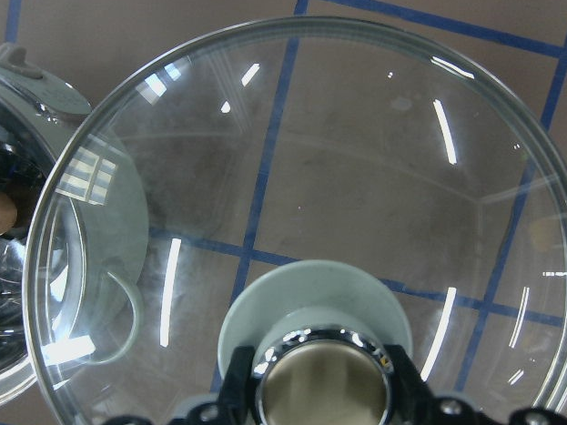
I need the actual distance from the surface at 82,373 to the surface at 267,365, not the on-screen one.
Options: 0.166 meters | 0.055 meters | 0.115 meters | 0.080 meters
0.115 meters
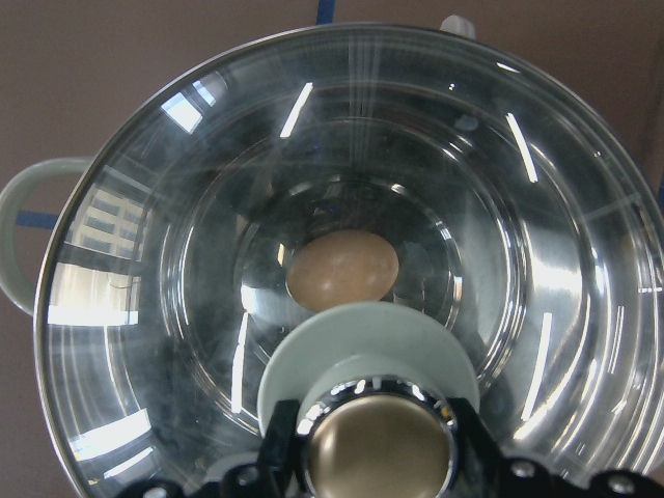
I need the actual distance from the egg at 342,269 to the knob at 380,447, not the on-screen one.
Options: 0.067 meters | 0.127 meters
0.127 meters
